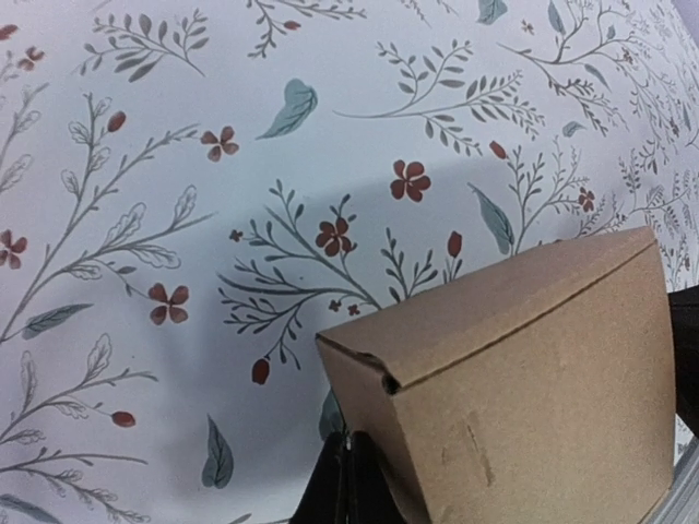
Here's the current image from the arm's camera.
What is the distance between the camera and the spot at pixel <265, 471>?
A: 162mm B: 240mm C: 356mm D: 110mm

D

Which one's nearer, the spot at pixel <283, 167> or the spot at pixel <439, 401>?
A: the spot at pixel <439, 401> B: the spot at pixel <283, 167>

A

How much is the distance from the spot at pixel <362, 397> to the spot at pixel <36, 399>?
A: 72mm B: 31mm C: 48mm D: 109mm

D

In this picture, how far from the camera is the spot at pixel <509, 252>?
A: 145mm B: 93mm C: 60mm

A

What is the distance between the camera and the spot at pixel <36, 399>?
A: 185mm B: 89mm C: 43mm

B

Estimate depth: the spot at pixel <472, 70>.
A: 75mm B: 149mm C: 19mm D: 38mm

B

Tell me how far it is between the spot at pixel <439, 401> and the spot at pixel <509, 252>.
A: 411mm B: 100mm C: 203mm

B

